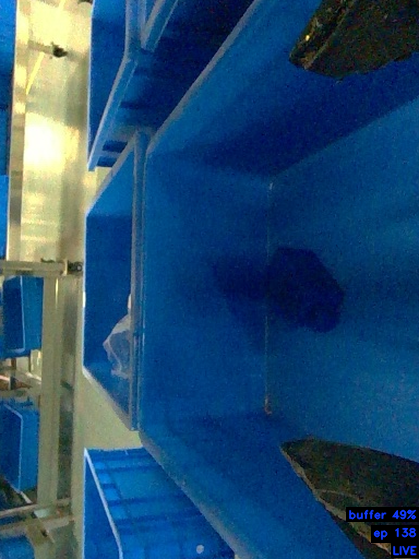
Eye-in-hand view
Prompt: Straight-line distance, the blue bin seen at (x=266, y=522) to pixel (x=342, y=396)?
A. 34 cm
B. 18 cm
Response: B

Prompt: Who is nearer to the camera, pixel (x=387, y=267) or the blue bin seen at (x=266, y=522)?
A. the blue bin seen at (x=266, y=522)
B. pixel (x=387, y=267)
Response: A

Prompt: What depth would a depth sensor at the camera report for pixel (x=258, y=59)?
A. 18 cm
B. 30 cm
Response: B

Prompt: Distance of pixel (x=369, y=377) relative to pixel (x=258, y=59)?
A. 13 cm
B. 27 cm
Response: B

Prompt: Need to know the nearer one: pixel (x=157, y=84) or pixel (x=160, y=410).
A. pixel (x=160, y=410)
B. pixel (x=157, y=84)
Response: A

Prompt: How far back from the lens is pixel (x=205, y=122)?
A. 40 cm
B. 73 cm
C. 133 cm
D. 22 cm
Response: A

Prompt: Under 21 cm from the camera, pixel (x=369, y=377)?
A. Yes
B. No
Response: B

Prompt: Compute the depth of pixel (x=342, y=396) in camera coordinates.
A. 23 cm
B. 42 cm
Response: B

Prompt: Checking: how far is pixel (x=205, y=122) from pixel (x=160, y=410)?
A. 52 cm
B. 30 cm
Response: B

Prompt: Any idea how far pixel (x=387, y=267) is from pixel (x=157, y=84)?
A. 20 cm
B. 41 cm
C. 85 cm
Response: B

